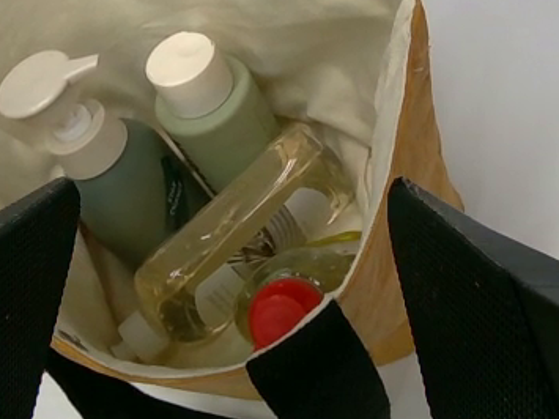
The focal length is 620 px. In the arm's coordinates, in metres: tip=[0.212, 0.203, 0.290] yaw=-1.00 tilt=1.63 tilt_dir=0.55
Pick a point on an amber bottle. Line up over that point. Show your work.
Amber bottle: pixel (232, 238)
Going straight down, the gripper lands at: (312, 296)
Offset right in the picture ≈ -0.090 m
Offset up in the picture ≈ 0.123 m
Picture right, in the arm's axes = (cos(yaw), sin(yaw)) = (cos(-1.00), sin(-1.00)) = (0.540, -0.841)
Picture up, in the arm's axes = (-sin(yaw), cos(yaw)) = (0.841, 0.540)
Move = offset right × picture right + offset up × picture up = -0.090 × (0.540, -0.841) + 0.123 × (0.841, 0.540) = (0.055, 0.142) m
New position = tip + move = (0.212, 0.203) + (0.055, 0.142) = (0.267, 0.345) m
Length of the move = √(0.055² + 0.142²) = 0.152 m
Lined up already (within 0.02 m)? 0.152 ≥ 0.02, so no
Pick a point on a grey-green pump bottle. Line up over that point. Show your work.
Grey-green pump bottle: pixel (114, 186)
Going straight down, the gripper lands at: (312, 296)
Offset right in the picture ≈ -0.136 m
Offset up in the picture ≈ 0.130 m
Picture right, in the arm's axes = (cos(yaw), sin(yaw)) = (cos(-1.00), sin(-1.00)) = (0.540, -0.841)
Picture up, in the arm's axes = (-sin(yaw), cos(yaw)) = (0.841, 0.540)
Move = offset right × picture right + offset up × picture up = -0.136 × (0.540, -0.841) + 0.130 × (0.841, 0.540) = (0.036, 0.185) m
New position = tip + move = (0.212, 0.203) + (0.036, 0.185) = (0.248, 0.388) m
Length of the move = √(0.036² + 0.185²) = 0.188 m
Lined up already (within 0.02 m)? 0.188 ≥ 0.02, so no
